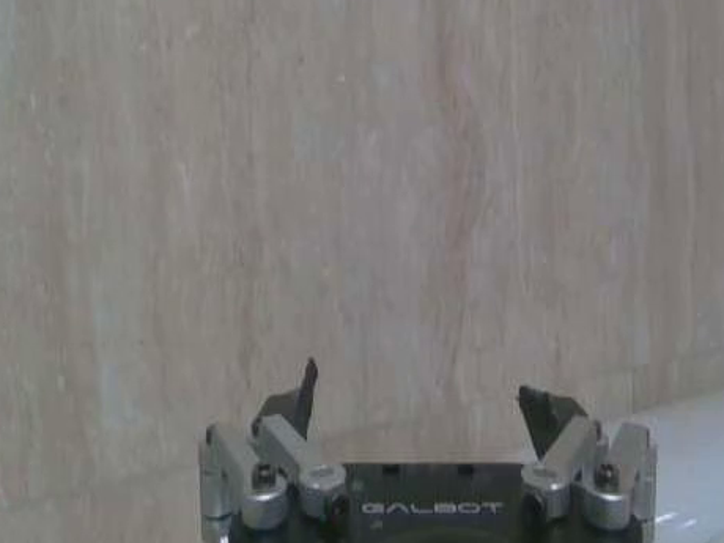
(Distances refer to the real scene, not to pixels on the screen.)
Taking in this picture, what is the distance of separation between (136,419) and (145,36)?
0.17 meters

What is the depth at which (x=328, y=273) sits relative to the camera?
35.1 cm

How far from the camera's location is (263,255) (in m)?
0.34

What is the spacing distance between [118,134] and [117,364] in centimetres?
10.1

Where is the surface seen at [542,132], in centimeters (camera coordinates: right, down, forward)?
(15.2, -8.9, 42.0)

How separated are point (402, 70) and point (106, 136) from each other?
0.20 meters

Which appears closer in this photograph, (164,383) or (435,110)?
(164,383)

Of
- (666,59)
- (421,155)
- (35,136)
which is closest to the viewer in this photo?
(35,136)

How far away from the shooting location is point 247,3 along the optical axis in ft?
1.10

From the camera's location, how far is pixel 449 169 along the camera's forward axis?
0.39 m

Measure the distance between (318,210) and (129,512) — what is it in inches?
7.10

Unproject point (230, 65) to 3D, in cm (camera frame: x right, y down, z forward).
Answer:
(-8.5, -10.0, 33.2)

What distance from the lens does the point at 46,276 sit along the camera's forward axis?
0.29 meters

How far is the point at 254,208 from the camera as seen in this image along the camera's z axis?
0.33m

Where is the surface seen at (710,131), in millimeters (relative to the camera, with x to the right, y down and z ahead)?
(358, -108, 493)

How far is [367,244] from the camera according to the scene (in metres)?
0.36

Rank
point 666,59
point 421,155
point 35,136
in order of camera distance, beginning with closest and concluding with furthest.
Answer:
point 35,136, point 421,155, point 666,59

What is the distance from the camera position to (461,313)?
389 millimetres

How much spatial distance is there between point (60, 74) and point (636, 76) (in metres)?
0.46

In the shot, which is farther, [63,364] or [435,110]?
[435,110]

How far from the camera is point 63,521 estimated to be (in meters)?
0.30

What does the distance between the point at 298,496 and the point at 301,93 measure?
260mm

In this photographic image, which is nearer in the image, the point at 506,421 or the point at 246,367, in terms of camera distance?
the point at 246,367
